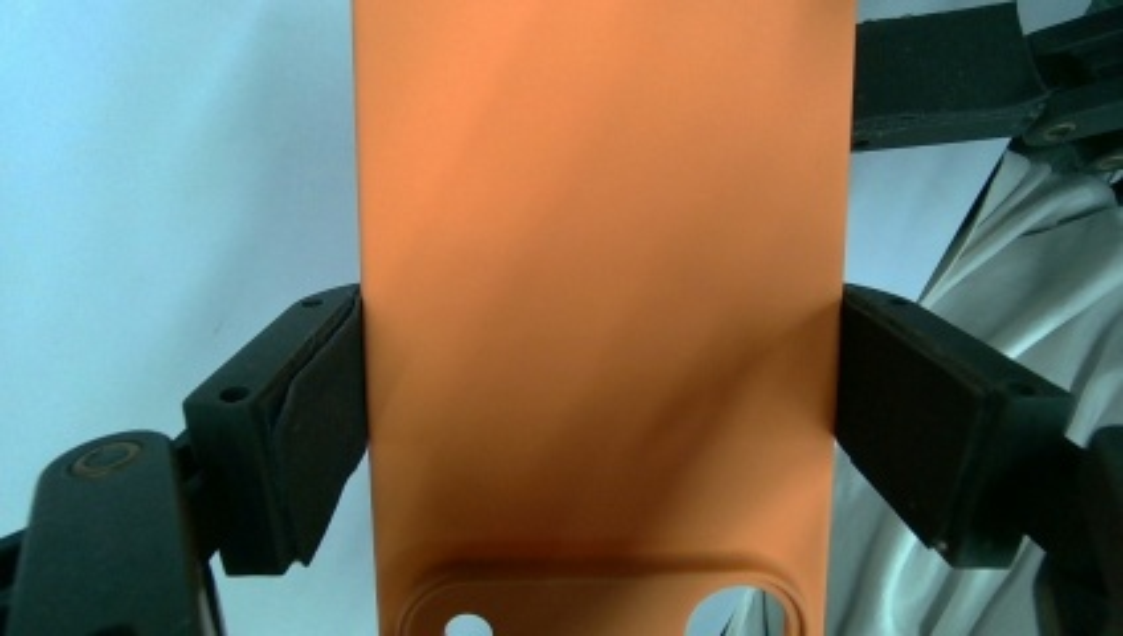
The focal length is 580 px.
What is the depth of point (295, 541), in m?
0.07
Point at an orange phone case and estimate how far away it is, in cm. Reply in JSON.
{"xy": [605, 139], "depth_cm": 7.9}
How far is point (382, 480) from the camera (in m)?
0.09
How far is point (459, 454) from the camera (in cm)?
8.4
